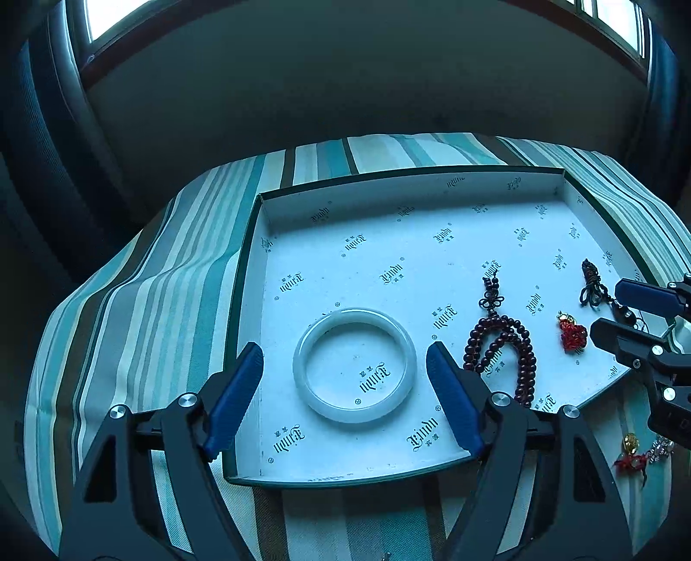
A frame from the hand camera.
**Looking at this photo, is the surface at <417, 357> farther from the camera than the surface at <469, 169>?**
No

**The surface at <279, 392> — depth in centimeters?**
Approx. 14.2 cm

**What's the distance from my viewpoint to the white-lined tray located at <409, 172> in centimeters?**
Approx. 21.4 cm

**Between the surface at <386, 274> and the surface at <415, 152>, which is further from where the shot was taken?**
The surface at <415, 152>

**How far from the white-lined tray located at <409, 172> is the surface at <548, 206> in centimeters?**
Approx. 16.6 cm

